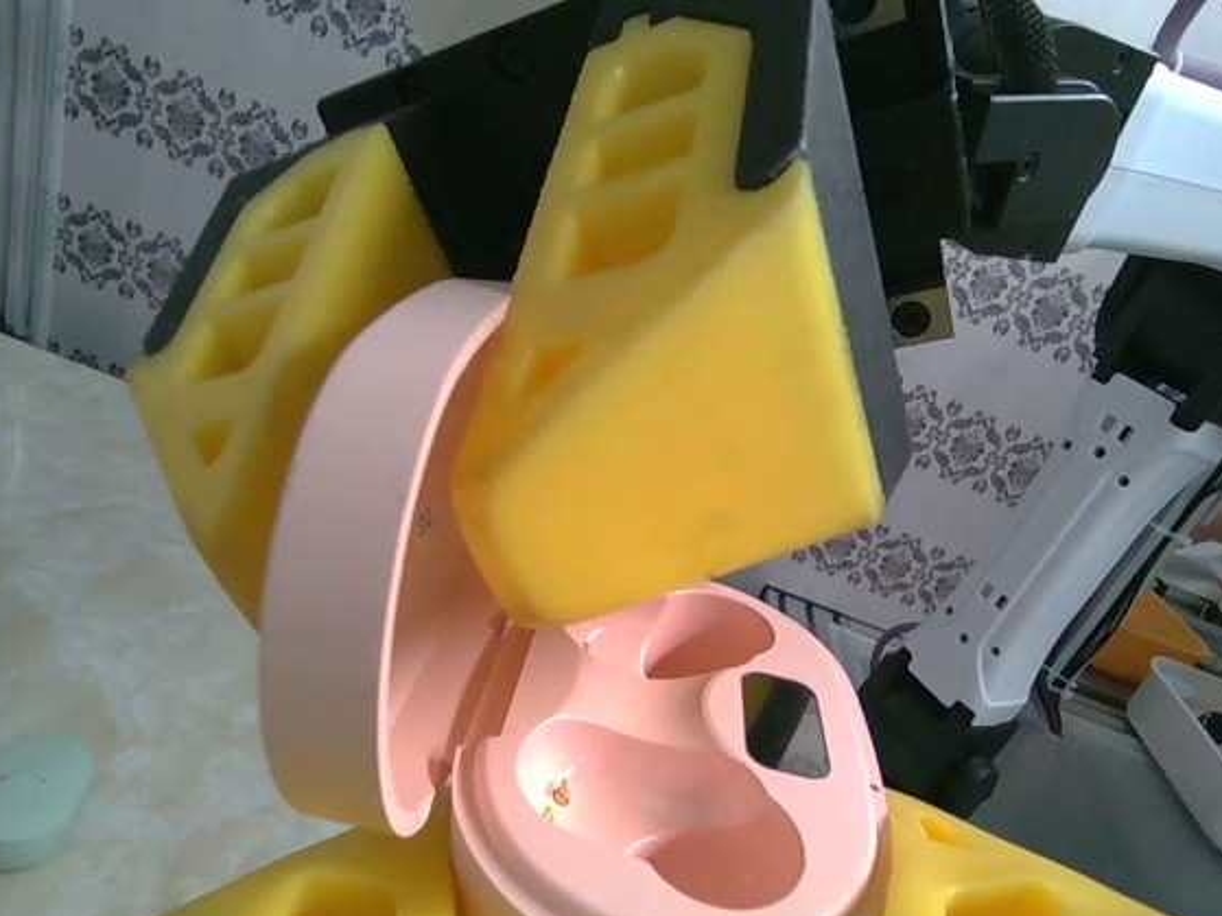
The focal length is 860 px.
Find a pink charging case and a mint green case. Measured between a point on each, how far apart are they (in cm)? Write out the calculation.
Pink charging case: pixel (676, 840), depth ~ 7.7 cm
Mint green case: pixel (31, 799), depth ~ 36.1 cm
Gap across the image ~ 28.2 cm
Depth gap = 36.1 - 7.7 = 28.4 cm
Distance = sqrt(gap across the image**2 + depth gap**2) = sqrt(28.2**2 + 28.4**2) = 40.0 cm
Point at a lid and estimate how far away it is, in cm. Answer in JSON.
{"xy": [359, 635], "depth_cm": 6.0}
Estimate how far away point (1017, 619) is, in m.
0.45
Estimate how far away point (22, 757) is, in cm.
37.4
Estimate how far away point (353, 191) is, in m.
0.10
